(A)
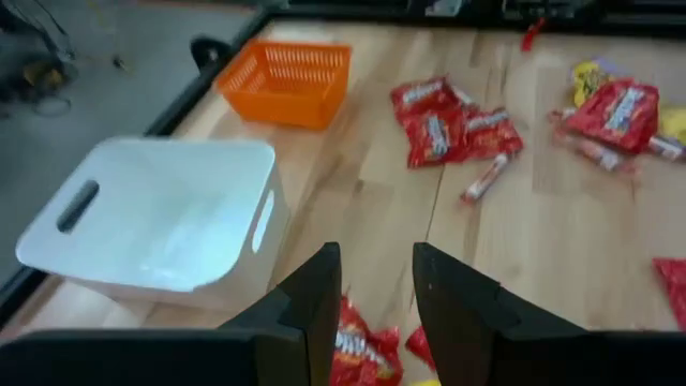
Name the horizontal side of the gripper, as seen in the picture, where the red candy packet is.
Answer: right
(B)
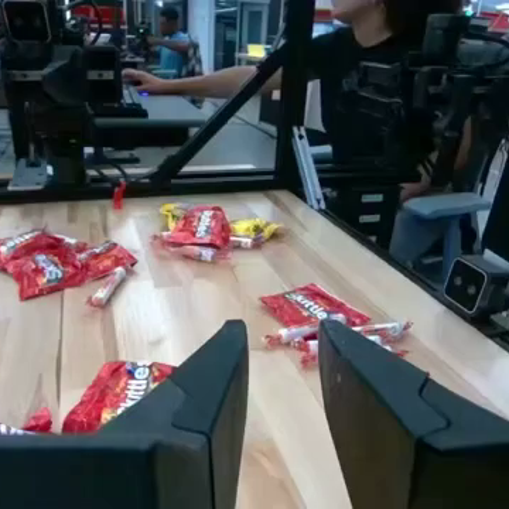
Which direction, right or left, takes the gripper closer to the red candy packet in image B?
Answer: left
